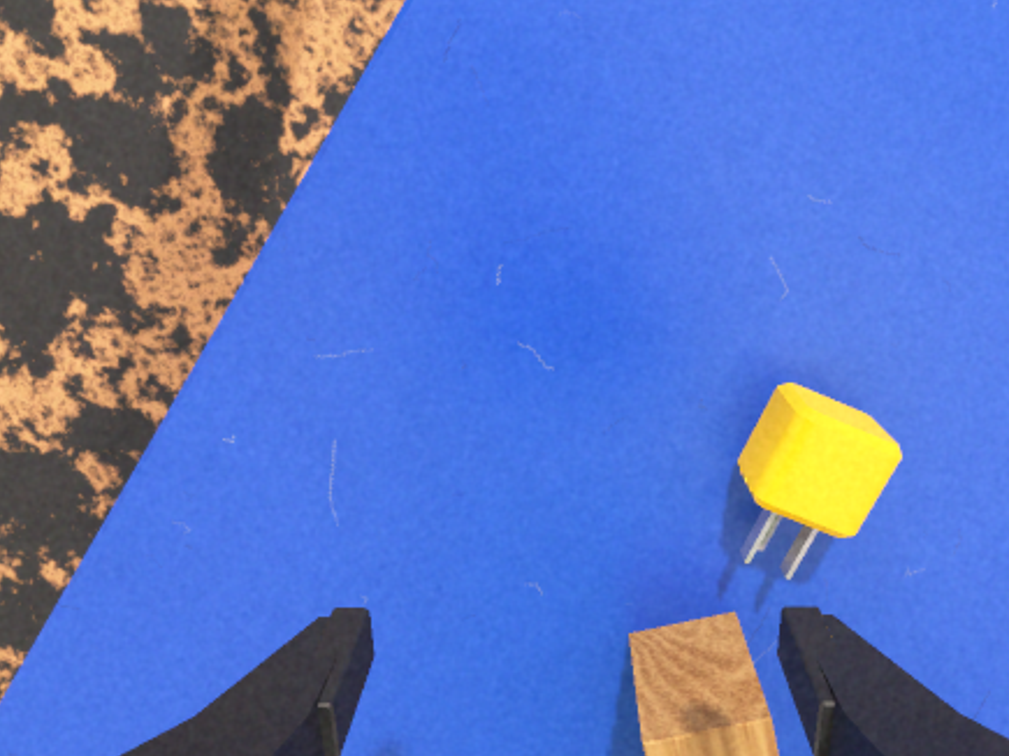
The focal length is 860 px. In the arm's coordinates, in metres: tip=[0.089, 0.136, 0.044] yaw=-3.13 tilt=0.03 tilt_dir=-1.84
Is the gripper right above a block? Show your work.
Block: at (708, 733)
Going straight down, the gripper lands at: (571, 439)
Gap right in the picture ~ 0.034 m
Gap up in the picture ~ -0.062 m
Picture right, in the arm's axes = (cos(yaw), sin(yaw)) = (cos(-3.13), sin(-3.13)) = (-1.000, -0.012)
Picture up, in the arm's axes = (-sin(yaw), cos(yaw)) = (0.012, -1.000)
Move = gap right * picture right + gap up * picture up = 0.034 * (-1.000, -0.012) + (-0.062) * (0.012, -1.000) = (-0.035, 0.062) m
New position = tip + move = (0.089, 0.136) + (-0.035, 0.062) = (0.054, 0.198) m
Length of the move = sqrt((-0.035)**2 + 0.062**2) = 0.071 m
Lined up (within 0.02 m)? 0.071 >= 0.02, so no
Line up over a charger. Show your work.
Charger: at (812, 469)
Going straight down, the gripper lands at: (571, 439)
Gap right in the picture ~ 0.062 m
Gap up in the picture ~ 0.002 m
Picture right, in the arm's axes = (cos(yaw), sin(yaw)) = (cos(-3.13), sin(-3.13)) = (-1.000, -0.012)
Picture up, in the arm's axes = (-sin(yaw), cos(yaw)) = (0.012, -1.000)
Move = gap right * picture right + gap up * picture up = 0.062 * (-1.000, -0.012) + 0.002 * (0.012, -1.000) = (-0.062, -0.003) m
New position = tip + move = (0.089, 0.136) + (-0.062, -0.003) = (0.027, 0.133) m
Length of the move = sqrt((-0.062)**2 + (-0.003)**2) = 0.062 m
Lined up already (within 0.02 m)? 0.062 >= 0.02, so no
